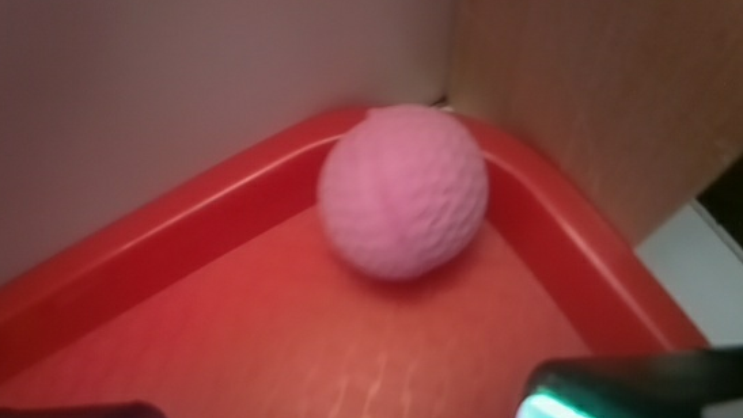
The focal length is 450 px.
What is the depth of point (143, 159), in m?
0.10
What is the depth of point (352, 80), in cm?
11.7
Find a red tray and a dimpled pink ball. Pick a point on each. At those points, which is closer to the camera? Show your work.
Red tray: pixel (341, 405), depth: about 11.1 cm
Dimpled pink ball: pixel (405, 178), depth: about 8.7 cm
Depths: 8.7 < 11.1
Closer to the camera: dimpled pink ball
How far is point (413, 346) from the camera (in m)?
0.12
